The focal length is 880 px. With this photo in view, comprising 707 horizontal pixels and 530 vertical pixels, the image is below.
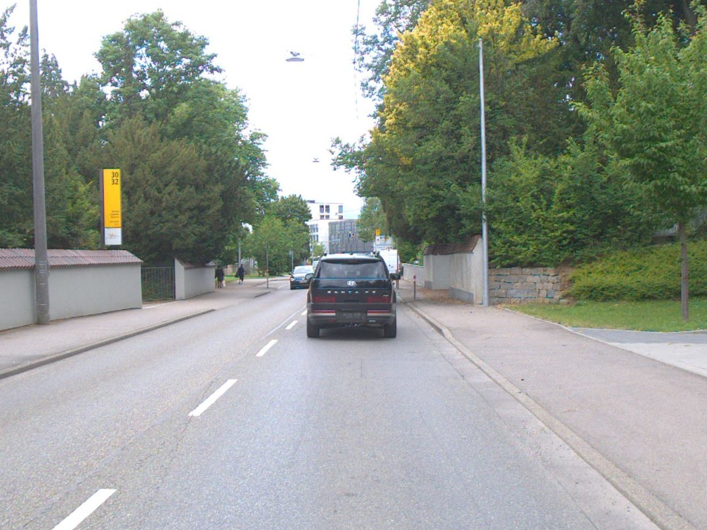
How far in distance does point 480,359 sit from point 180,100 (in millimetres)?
40274

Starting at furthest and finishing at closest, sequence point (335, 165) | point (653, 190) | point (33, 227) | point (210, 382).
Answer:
point (335, 165) > point (33, 227) > point (653, 190) > point (210, 382)

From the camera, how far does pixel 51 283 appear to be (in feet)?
79.0

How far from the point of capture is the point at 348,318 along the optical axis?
57.8ft

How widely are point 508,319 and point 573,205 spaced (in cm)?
606

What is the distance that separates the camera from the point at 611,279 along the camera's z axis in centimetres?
2679

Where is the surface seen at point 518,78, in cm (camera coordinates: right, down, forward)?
(564, -609, 3048)

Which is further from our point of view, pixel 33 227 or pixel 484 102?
pixel 484 102

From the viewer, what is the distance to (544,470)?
6723 mm

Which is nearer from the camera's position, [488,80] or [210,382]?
[210,382]

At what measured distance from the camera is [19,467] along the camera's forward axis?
6.79 m

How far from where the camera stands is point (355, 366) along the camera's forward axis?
14.0m

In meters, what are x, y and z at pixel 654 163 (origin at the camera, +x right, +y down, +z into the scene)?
(6.07, -1.96, 17.99)

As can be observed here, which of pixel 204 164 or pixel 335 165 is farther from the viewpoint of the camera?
pixel 204 164

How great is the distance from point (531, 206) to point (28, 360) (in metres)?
17.2

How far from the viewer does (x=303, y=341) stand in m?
18.8

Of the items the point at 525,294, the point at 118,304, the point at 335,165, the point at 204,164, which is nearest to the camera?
the point at 525,294

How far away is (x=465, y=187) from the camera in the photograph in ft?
102

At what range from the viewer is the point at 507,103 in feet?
101

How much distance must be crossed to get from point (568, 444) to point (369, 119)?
101ft

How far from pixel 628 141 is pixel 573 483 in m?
13.3

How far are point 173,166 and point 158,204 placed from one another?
2.59 meters

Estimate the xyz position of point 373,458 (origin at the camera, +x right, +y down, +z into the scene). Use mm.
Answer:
(162, 1486, 7140)
